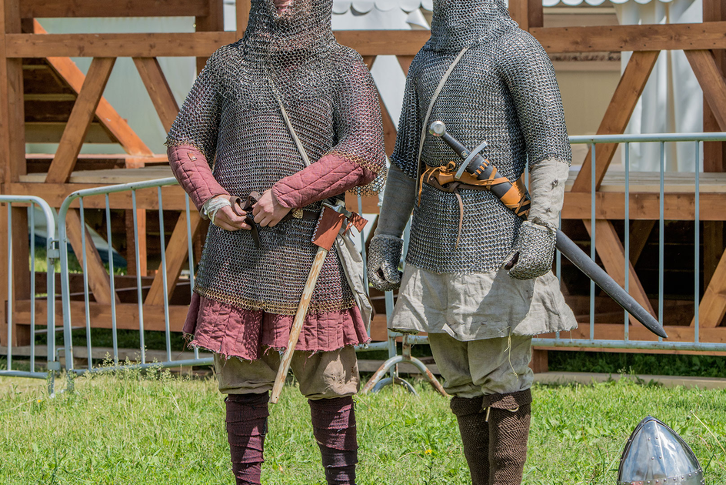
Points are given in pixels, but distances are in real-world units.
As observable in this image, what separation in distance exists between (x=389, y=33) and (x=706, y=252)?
3.11 metres

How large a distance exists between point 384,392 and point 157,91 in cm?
268

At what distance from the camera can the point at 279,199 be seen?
573 centimetres

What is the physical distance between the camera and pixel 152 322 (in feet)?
39.2

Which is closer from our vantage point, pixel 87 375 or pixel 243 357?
pixel 243 357

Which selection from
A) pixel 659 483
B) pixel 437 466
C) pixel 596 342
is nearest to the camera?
pixel 659 483

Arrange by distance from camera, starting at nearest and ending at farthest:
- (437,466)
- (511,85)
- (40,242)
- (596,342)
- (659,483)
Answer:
1. (659,483)
2. (511,85)
3. (437,466)
4. (596,342)
5. (40,242)

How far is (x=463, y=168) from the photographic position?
5.65 m

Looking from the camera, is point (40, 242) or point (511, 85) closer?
point (511, 85)

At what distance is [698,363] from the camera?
37.8ft

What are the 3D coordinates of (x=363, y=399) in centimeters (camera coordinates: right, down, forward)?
(0, 74, 946)

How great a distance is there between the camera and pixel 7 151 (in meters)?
12.3

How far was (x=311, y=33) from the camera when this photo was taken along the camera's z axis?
600 cm

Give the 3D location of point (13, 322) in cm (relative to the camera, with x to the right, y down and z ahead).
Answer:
(-218, 50, 1263)

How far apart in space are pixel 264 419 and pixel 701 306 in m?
4.86

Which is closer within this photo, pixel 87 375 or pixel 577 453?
pixel 577 453

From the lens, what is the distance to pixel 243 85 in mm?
6024

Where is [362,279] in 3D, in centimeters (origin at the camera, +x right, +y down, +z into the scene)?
(0, 12, 625)

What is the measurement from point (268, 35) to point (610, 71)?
15.3 m

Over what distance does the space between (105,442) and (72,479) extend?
93cm

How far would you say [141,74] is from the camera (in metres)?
11.7

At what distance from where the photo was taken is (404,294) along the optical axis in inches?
233

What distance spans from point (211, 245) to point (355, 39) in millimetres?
5044
